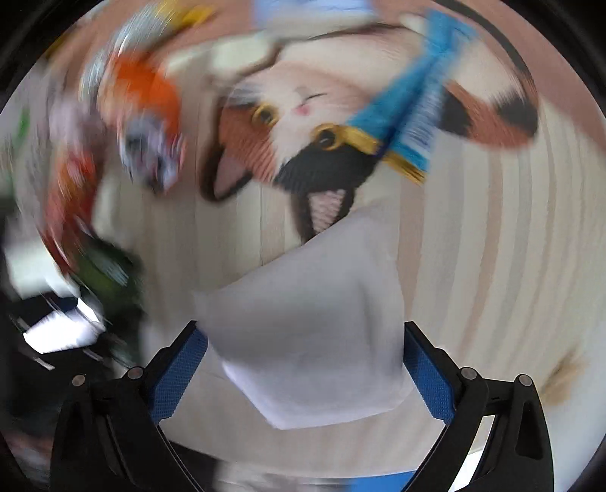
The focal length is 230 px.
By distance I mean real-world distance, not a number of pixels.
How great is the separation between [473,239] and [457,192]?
0.03 meters

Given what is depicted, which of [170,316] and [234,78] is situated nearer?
[234,78]

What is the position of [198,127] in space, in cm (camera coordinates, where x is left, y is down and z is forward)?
(5.6, -7.0, 10.5)

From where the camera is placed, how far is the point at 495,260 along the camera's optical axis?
0.10m

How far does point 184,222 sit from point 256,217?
0.04 m

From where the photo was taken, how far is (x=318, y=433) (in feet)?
0.49

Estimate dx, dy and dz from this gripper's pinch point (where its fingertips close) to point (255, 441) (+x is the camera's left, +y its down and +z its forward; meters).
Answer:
(0.044, 0.137, 0.034)

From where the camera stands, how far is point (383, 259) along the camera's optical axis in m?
0.10

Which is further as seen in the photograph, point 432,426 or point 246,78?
point 432,426

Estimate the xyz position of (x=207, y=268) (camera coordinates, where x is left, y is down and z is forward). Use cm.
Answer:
(5.2, 0.7, 12.2)

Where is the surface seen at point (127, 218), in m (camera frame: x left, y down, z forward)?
(0.118, -0.025, 0.124)

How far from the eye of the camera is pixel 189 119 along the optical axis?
10.4 cm

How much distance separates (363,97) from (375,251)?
0.07 m

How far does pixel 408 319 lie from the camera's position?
11.2cm

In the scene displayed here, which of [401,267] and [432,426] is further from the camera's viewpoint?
[432,426]

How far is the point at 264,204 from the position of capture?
0.11 meters

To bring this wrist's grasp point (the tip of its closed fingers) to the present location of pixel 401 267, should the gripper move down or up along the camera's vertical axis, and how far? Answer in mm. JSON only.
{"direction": "up", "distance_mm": 31}

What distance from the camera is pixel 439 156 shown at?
0.09 metres

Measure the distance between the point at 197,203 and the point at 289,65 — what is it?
89 mm

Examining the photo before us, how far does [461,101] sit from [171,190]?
0.555 feet

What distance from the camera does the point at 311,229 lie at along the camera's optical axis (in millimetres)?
109

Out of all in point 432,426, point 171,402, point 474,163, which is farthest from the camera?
point 432,426

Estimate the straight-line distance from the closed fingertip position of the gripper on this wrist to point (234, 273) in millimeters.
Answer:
46

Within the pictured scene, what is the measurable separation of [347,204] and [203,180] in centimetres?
7.5

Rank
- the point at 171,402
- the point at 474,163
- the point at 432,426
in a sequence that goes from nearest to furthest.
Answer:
the point at 171,402
the point at 474,163
the point at 432,426

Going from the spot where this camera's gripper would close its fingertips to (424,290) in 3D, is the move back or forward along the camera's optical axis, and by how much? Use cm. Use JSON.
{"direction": "back", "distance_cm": 2.2}

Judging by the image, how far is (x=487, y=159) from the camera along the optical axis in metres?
0.09
